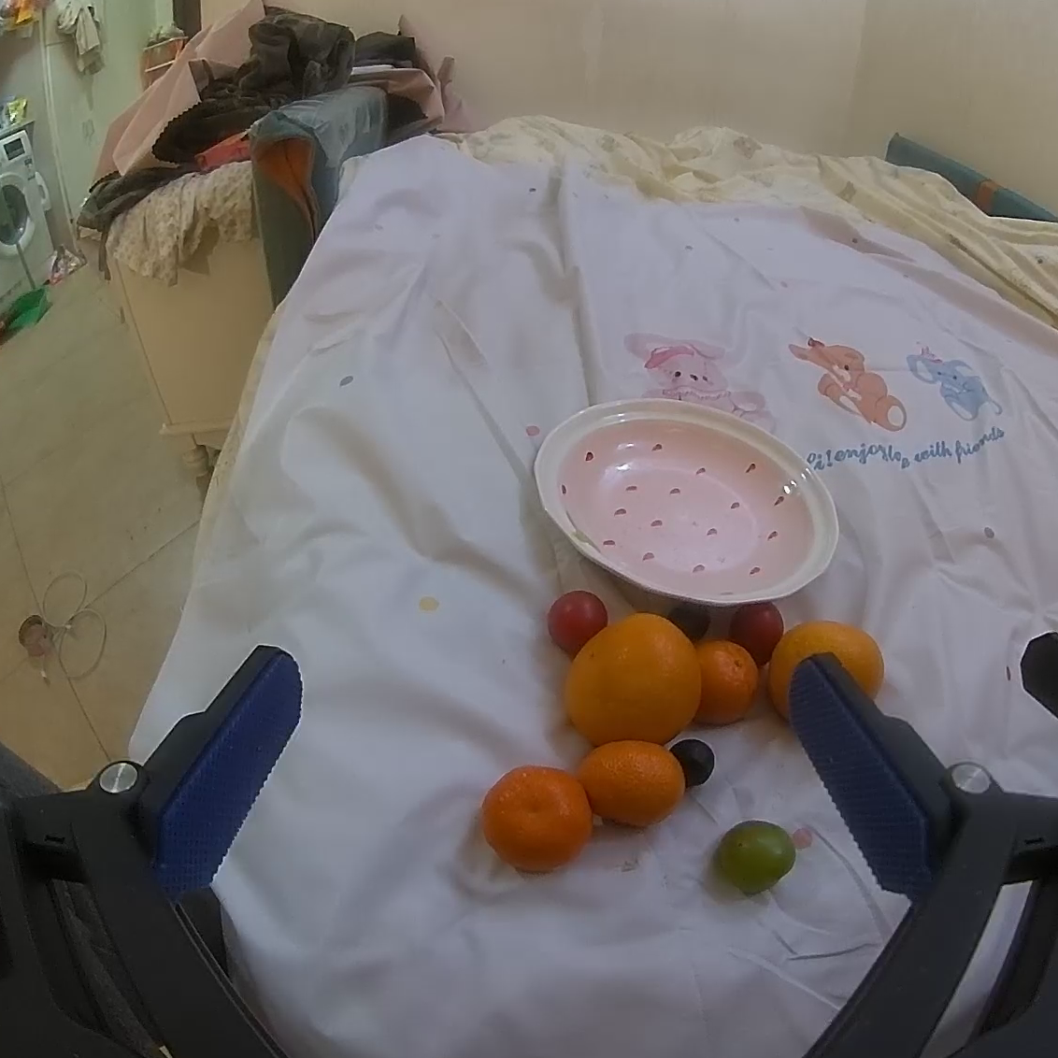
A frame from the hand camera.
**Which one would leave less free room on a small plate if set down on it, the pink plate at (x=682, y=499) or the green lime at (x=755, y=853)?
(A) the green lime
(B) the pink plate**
B

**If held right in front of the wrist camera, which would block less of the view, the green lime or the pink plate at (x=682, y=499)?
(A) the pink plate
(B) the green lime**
B

